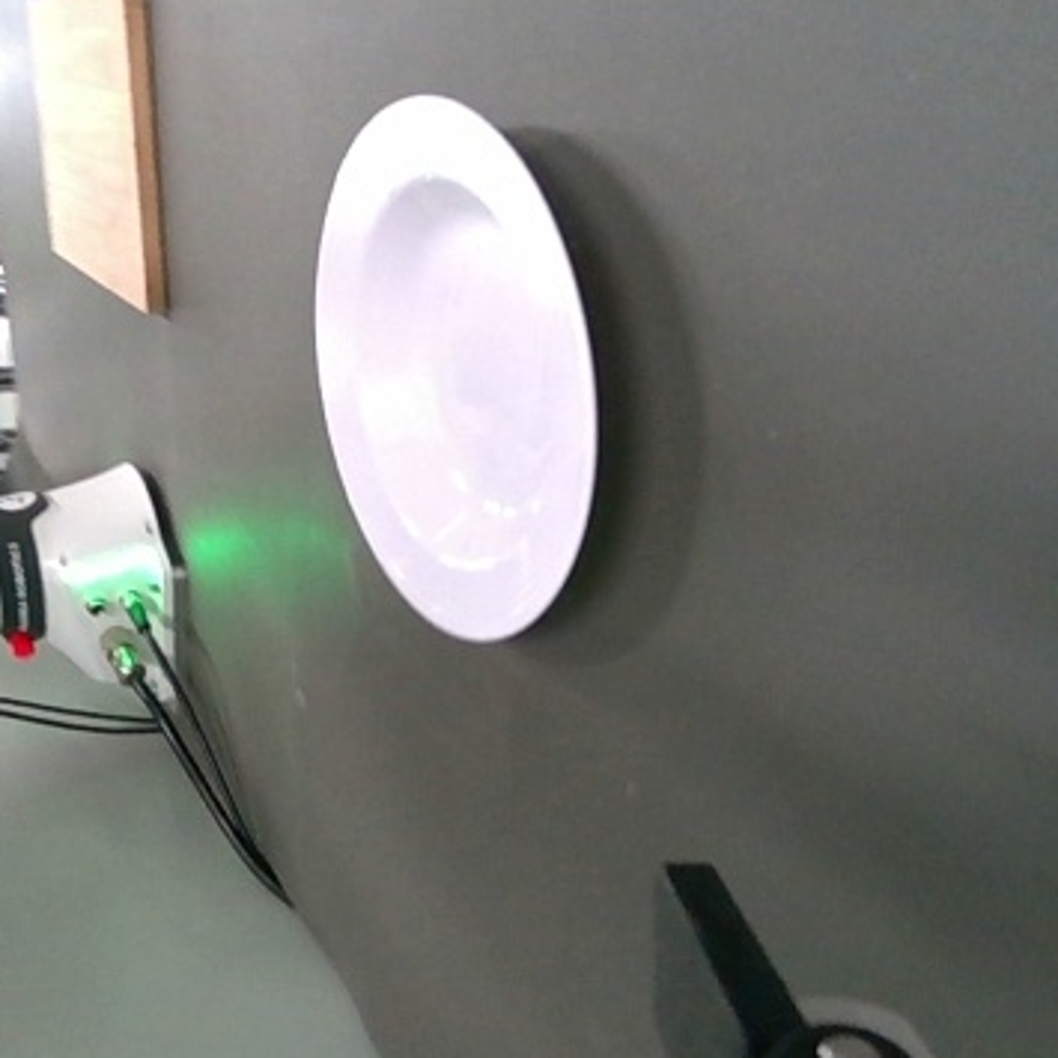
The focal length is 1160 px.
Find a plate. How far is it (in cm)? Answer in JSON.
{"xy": [454, 368], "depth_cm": 49.9}
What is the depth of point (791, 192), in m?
0.33
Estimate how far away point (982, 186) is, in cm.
27.9
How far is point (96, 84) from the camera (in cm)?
91.6
